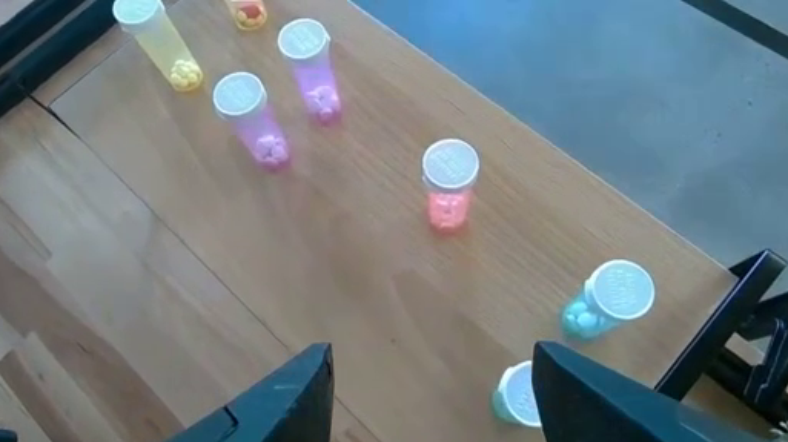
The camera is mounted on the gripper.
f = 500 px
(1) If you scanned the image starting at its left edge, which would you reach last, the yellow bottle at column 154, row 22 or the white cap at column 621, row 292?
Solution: the white cap
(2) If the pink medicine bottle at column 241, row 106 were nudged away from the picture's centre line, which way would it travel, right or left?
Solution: left
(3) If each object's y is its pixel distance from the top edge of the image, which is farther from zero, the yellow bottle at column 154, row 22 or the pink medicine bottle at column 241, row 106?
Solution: the pink medicine bottle
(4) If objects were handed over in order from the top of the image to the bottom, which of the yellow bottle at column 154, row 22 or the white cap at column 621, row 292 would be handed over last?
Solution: the white cap
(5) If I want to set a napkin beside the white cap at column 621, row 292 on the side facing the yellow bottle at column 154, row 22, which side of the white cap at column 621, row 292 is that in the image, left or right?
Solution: left
